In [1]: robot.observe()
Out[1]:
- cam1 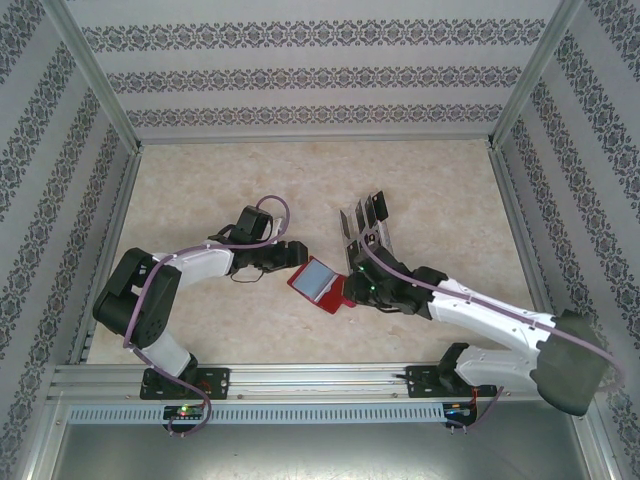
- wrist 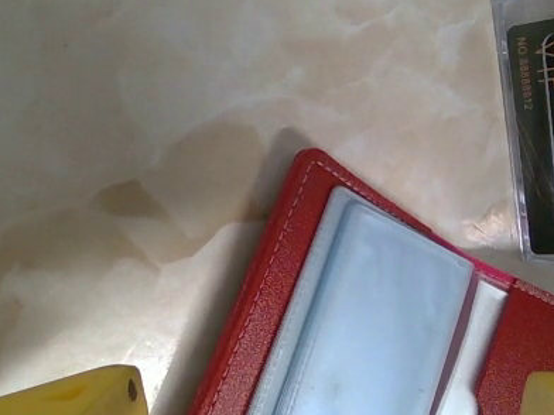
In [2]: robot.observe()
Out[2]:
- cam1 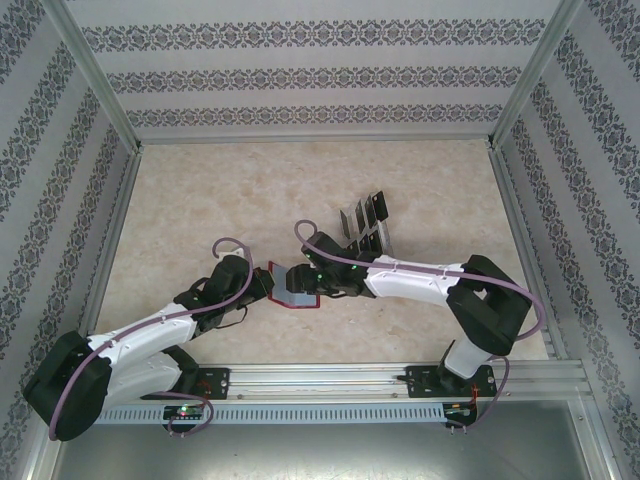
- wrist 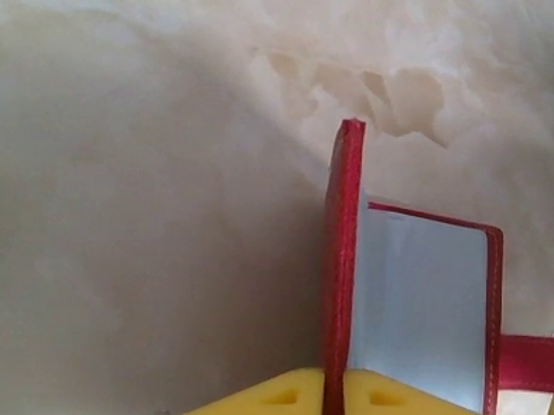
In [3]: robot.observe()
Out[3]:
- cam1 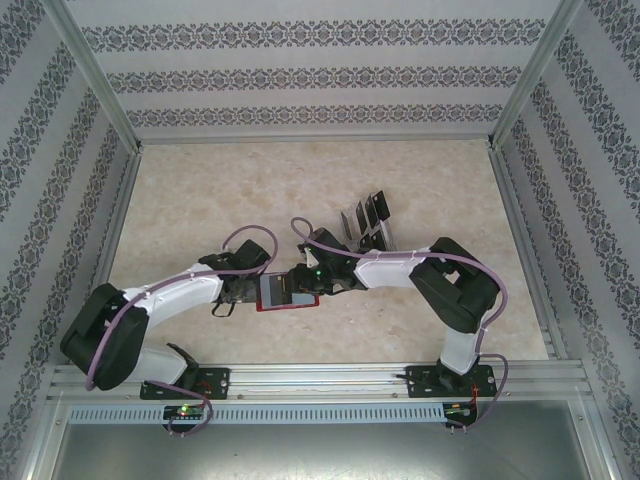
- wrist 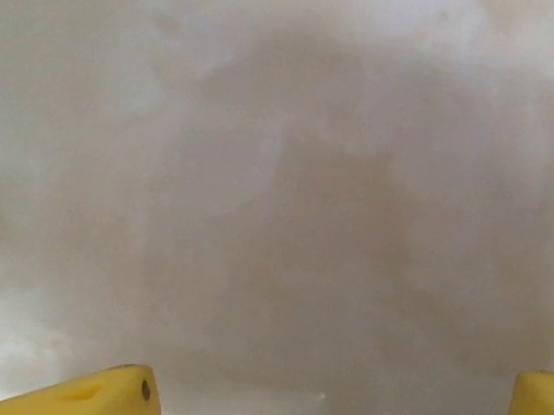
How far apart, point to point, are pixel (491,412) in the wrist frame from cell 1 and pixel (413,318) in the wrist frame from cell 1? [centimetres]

The direct distance between pixel (491,412) in the wrist frame from cell 1 and pixel (413,318) in the wrist frame from cell 1 works out to 5.5 centimeters.

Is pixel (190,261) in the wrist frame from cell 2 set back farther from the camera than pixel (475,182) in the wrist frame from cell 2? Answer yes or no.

No.

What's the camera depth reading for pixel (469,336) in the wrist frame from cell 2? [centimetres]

Relative to the camera, pixel (469,336) in the wrist frame from cell 2 sits at a depth of 19.2 centimeters.

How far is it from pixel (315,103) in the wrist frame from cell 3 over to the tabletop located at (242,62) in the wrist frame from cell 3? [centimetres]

As the crow flies, pixel (315,103) in the wrist frame from cell 3 to the tabletop located at (242,62) in the wrist frame from cell 3 is 1.6 centimeters.

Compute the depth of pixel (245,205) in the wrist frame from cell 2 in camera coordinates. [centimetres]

The camera sees pixel (245,205) in the wrist frame from cell 2 at a depth of 15.6 centimeters.

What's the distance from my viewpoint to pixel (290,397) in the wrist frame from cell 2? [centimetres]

The photo places pixel (290,397) in the wrist frame from cell 2 at a depth of 8.2 centimeters.

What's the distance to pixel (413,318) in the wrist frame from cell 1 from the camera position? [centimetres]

The range from the camera to pixel (413,318) in the wrist frame from cell 1 is 15.4 centimeters.

